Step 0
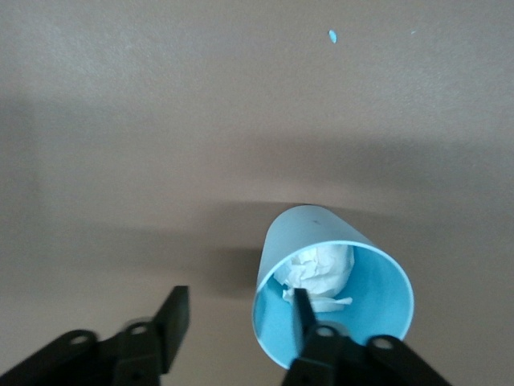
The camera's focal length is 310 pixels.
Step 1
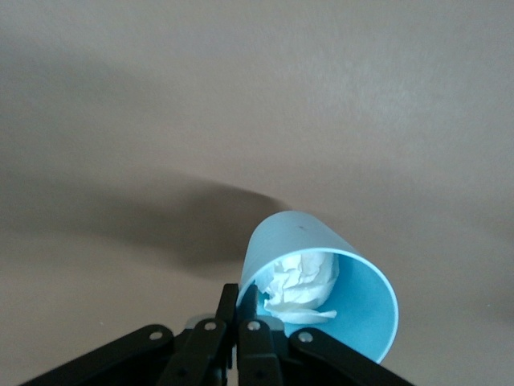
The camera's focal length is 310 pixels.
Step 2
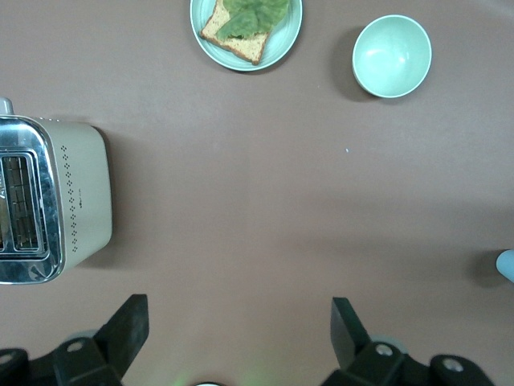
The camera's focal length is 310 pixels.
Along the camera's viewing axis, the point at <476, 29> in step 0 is 18.8 centimeters out.
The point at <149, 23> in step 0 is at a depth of 18.4 centimeters.
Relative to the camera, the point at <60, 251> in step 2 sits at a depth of 46.7 centimeters.
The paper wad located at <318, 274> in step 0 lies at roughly 19.2 centimeters from the camera.
